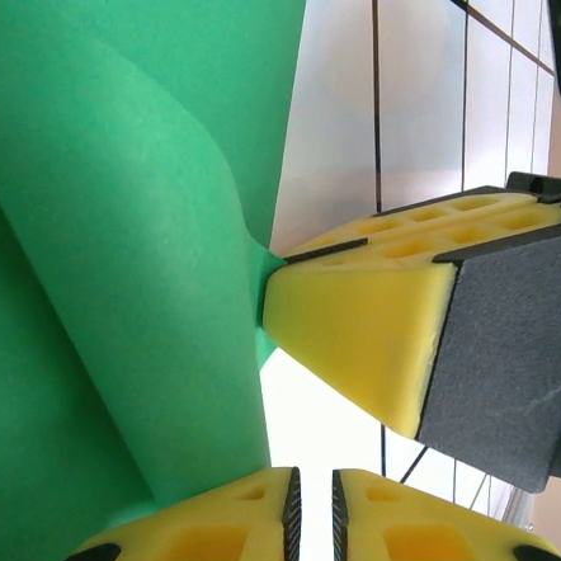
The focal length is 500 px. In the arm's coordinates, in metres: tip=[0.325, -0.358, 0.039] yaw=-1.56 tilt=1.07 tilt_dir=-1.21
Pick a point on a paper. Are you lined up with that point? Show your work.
Paper: at (98, 254)
Where the gripper would land if lowered vertically: (203, 456)
Offset right in the picture ~ -0.036 m
Offset up in the picture ~ 0.045 m
Picture right, in the arm's axes = (cos(yaw), sin(yaw)) = (cos(-1.56), sin(-1.56)) = (0.011, -1.000)
Picture up, in the arm's axes = (-sin(yaw), cos(yaw)) = (1.000, 0.011)
Move = offset right * picture right + offset up * picture up = -0.036 * (0.011, -1.000) + 0.045 * (1.000, 0.011) = (0.045, 0.036) m
New position = tip + move = (0.325, -0.358) + (0.045, 0.036) = (0.370, -0.322) m
Length of the move = sqrt(0.045**2 + 0.036**2) = 0.058 m
Lined up (within 0.02 m)? 0.058 >= 0.02, so no
